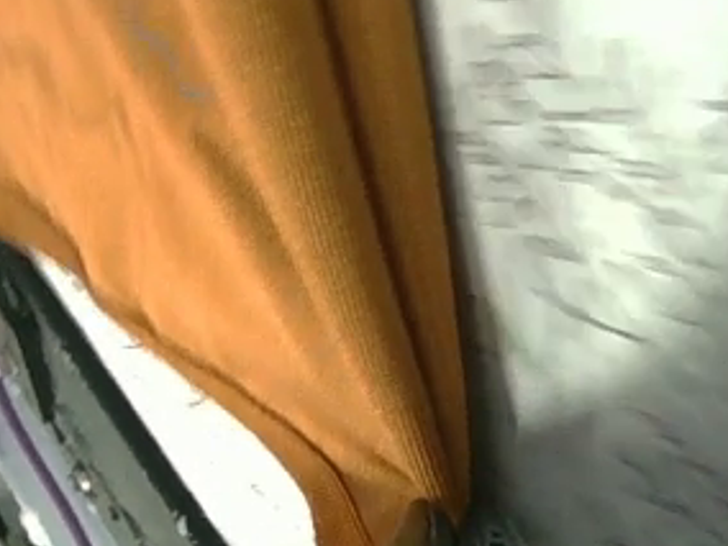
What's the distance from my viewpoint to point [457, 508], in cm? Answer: 13.8 centimetres
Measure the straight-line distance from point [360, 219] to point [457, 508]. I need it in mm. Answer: 40 millimetres
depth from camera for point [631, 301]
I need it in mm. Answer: 100 millimetres
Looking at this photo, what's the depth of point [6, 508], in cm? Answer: 233.8 centimetres
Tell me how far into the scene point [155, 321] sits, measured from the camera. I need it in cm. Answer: 22.1 centimetres
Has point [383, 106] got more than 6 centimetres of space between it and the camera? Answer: Yes
